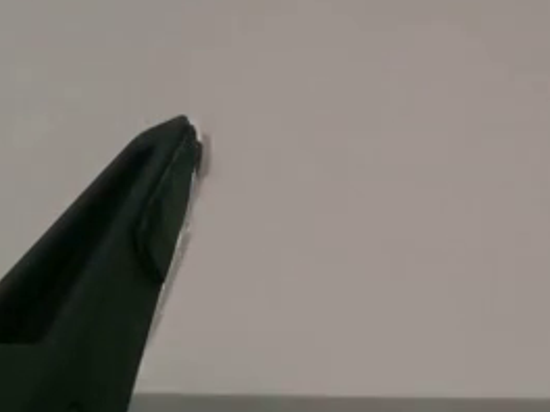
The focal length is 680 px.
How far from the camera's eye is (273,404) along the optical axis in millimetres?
316

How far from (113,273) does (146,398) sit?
24.7 centimetres

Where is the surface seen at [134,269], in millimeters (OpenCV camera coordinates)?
(-19, 9, 101)

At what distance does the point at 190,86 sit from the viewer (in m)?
0.499

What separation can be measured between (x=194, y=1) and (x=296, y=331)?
37.4 centimetres

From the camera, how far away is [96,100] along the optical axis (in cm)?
49.7

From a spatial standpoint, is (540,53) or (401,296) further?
(540,53)

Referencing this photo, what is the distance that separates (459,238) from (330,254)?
0.224 ft

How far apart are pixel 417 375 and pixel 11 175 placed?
28.1 cm

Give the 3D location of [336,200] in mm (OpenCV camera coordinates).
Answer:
(35, -3, 388)

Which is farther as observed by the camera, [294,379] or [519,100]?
[519,100]

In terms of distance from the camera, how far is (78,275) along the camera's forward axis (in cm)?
9.4

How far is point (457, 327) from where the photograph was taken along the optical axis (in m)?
0.315

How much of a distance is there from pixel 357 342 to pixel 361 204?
8.8 centimetres

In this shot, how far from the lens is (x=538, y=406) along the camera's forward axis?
28.5 centimetres

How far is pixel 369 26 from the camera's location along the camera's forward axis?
1.772 feet

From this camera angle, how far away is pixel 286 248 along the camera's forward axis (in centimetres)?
36.9

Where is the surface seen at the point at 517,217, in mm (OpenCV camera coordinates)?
(131, 7, 358)

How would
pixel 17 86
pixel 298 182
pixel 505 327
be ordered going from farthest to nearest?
pixel 17 86 → pixel 298 182 → pixel 505 327

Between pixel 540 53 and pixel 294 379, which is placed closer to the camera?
pixel 294 379

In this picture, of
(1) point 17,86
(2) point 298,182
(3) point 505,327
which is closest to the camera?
(3) point 505,327

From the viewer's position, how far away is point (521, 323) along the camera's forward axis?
1.015 feet

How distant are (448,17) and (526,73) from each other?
104 mm
